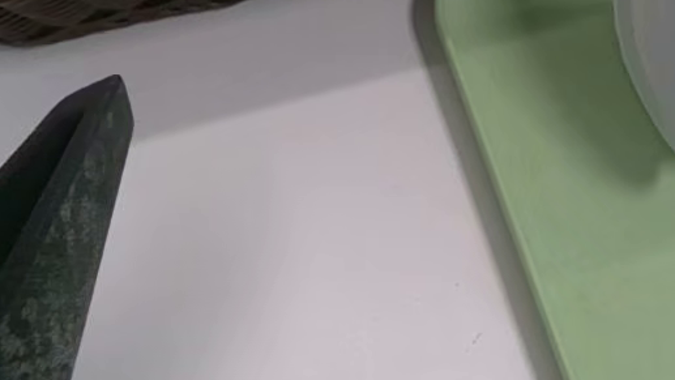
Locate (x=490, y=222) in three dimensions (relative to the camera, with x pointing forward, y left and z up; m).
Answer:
(0.313, -0.057, -0.012)

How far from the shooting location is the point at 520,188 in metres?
0.31

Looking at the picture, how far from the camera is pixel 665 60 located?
30.0cm

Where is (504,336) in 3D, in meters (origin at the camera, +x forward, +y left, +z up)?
(0.300, -0.059, -0.051)

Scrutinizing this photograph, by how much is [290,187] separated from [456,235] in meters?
0.06

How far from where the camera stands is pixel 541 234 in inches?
12.17

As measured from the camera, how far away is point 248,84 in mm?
333

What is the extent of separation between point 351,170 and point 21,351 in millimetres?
239

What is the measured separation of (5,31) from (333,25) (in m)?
0.12

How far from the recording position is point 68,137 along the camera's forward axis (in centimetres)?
10.7

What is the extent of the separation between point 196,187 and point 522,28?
0.472 feet

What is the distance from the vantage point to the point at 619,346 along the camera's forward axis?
296 mm

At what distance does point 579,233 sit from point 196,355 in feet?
0.47

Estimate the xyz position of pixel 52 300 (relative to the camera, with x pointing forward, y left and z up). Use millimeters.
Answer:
(95, 31, -12)

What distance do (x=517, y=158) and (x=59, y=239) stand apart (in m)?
0.24

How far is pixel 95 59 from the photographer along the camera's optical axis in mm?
338

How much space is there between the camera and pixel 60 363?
9.7cm

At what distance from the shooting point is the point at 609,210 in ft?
1.02
